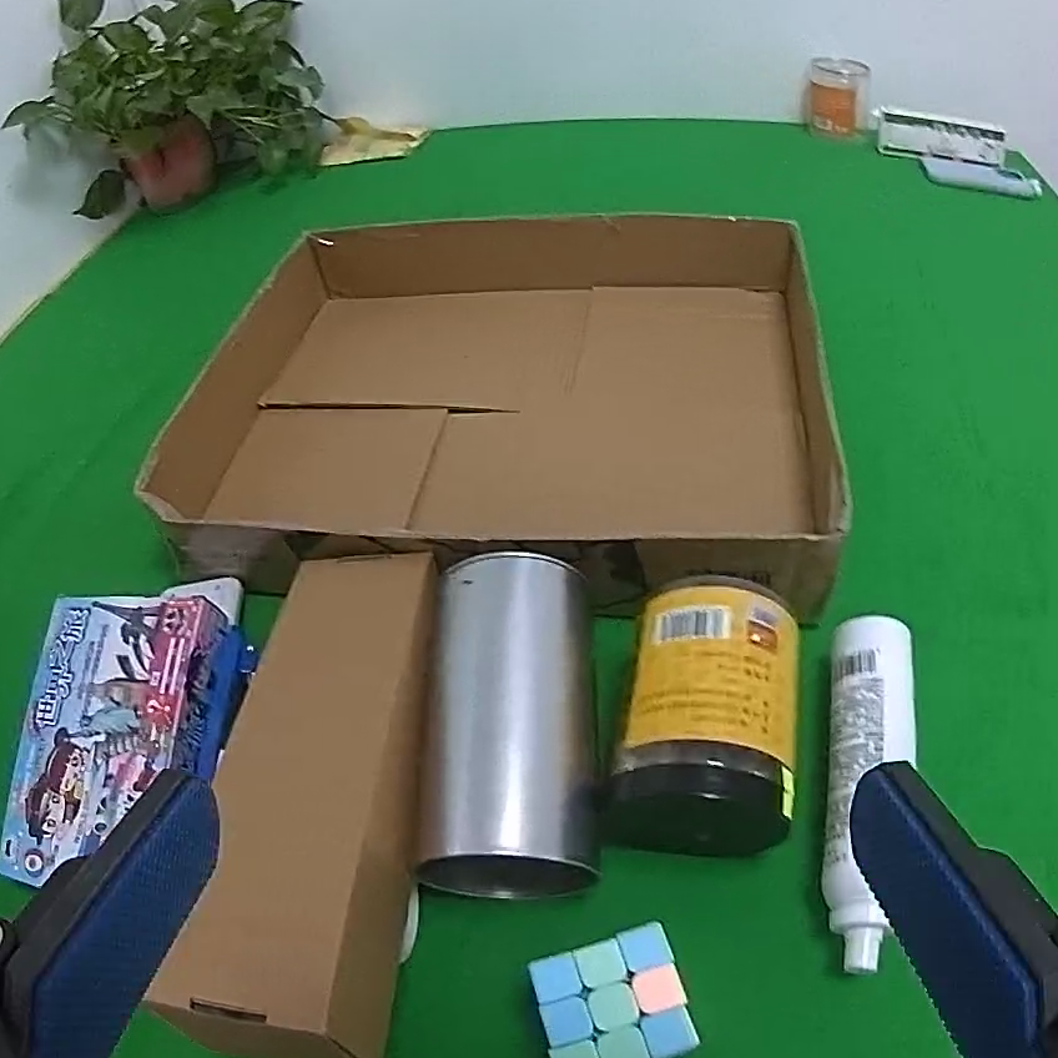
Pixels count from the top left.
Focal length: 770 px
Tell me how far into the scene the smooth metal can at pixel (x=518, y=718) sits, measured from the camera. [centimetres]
The smooth metal can at pixel (x=518, y=718) sits about 33.5 centimetres away.

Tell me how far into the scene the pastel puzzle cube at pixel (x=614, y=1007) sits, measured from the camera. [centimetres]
The pastel puzzle cube at pixel (x=614, y=1007) sits about 25.4 centimetres away.

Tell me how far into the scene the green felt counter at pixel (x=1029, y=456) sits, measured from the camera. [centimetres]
The green felt counter at pixel (x=1029, y=456) sits about 47.1 centimetres away.

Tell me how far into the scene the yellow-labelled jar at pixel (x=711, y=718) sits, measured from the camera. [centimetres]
The yellow-labelled jar at pixel (x=711, y=718) sits about 31.1 centimetres away.

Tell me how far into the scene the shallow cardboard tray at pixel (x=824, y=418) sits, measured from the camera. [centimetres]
The shallow cardboard tray at pixel (x=824, y=418) sits about 43.6 centimetres away.

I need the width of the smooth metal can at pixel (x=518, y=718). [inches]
roughly 3.0 inches

